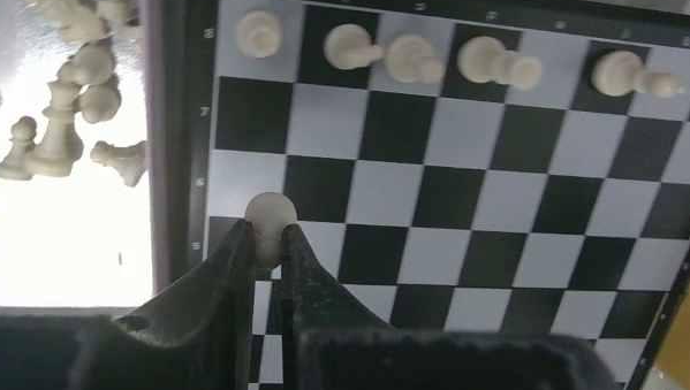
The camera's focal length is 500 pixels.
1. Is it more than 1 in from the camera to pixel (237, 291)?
Yes
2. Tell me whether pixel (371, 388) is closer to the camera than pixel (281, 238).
Yes
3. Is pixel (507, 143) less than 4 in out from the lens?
No
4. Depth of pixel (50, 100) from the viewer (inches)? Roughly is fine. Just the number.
8
